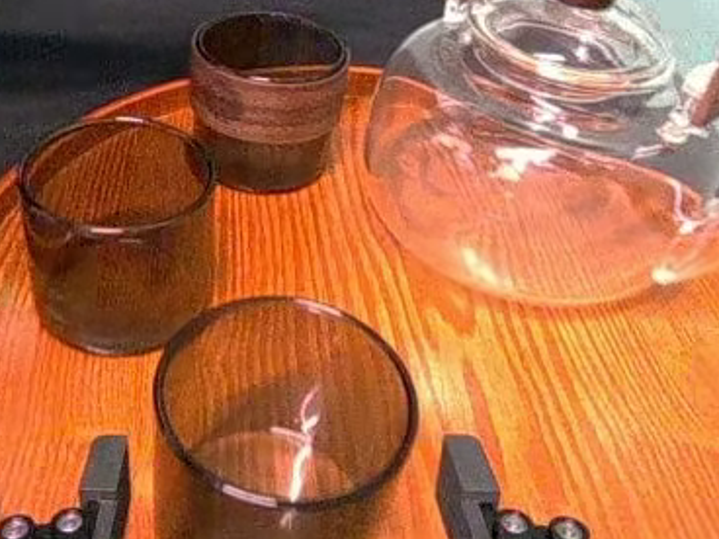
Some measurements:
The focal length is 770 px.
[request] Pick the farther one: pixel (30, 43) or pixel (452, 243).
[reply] pixel (30, 43)
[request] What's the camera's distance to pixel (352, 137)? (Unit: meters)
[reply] 0.394
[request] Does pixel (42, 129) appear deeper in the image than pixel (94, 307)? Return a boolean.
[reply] true
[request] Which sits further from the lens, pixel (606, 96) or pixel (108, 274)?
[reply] pixel (606, 96)
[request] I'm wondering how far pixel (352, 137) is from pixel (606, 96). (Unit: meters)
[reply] 0.146
